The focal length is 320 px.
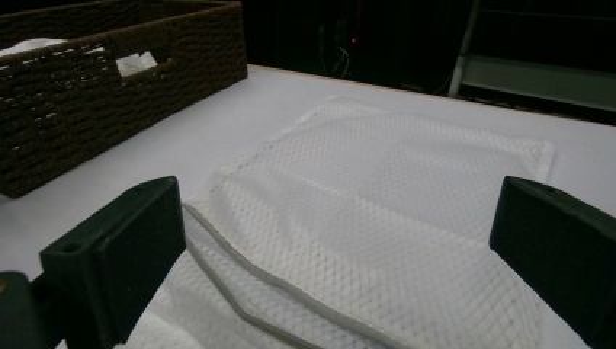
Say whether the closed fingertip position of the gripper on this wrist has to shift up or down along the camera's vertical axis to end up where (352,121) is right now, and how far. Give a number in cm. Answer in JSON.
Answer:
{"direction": "up", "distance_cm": 7.4}

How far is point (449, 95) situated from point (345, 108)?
1365mm

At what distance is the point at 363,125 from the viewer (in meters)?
0.391

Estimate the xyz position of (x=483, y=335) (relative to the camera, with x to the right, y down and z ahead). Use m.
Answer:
(0.102, 0.093, 0.182)

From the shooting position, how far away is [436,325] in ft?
0.615

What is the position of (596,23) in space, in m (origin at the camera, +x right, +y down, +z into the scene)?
(1.100, -0.572, 1.199)

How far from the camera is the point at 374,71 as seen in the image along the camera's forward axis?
1.817m

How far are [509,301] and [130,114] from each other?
0.422 meters

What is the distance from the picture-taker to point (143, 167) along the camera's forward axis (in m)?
0.343

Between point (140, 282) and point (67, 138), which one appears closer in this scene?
point (140, 282)

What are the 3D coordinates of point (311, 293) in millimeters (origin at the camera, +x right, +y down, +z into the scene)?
(3, 78, 208)

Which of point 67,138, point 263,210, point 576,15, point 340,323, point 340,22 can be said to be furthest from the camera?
point 340,22

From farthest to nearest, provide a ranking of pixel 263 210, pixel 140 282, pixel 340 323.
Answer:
pixel 263 210 > pixel 340 323 > pixel 140 282

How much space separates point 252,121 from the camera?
42.0 centimetres

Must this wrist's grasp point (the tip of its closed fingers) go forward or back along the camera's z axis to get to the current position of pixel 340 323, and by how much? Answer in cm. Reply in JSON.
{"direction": "forward", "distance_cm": 7.8}

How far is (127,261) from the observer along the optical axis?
67mm

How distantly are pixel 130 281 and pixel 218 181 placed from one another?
0.241m

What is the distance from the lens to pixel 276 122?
0.415 meters

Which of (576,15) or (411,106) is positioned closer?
(411,106)

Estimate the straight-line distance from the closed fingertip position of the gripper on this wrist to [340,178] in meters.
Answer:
0.198

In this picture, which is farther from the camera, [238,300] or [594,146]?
[594,146]

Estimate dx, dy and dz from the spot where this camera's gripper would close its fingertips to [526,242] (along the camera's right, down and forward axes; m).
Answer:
(0.048, 0.011, -0.032)

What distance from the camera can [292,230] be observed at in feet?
0.832

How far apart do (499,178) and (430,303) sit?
16.2 centimetres

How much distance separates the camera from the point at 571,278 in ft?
0.227

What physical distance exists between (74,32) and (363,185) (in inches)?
21.88

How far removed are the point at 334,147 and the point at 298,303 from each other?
19.3 centimetres
